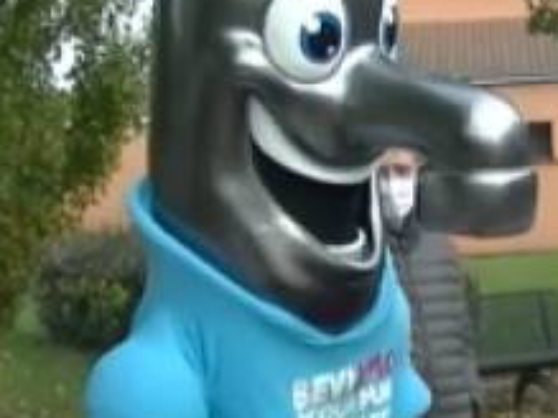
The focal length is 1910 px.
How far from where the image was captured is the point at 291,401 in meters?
3.37

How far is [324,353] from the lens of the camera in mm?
3425

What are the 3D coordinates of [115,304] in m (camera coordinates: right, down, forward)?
(-1.24, 0.73, 14.77)

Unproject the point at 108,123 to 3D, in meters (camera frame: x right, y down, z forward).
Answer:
(-0.91, -0.46, 10.33)

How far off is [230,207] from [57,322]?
12689 mm

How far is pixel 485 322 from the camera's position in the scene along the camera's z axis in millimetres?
11723

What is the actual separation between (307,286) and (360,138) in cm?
28

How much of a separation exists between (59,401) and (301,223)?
957 centimetres

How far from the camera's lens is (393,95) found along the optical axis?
134 inches

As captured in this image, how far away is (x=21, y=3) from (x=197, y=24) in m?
6.71

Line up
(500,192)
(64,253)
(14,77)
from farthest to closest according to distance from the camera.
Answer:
(64,253) > (14,77) > (500,192)

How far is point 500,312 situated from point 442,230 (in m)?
8.25

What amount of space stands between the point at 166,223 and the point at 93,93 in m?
6.84

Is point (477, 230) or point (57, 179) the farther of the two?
point (57, 179)

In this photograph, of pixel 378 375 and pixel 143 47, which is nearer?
pixel 378 375

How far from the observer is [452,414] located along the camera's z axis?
5187mm

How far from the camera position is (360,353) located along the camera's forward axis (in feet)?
11.5

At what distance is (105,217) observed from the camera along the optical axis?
23.1 meters

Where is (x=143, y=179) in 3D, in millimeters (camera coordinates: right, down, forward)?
(-256, -56, 3684)

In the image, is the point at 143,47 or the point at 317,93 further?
the point at 143,47

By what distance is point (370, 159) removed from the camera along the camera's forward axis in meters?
3.50

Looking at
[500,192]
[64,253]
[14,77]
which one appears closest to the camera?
[500,192]

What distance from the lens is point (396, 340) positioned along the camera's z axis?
12.0ft
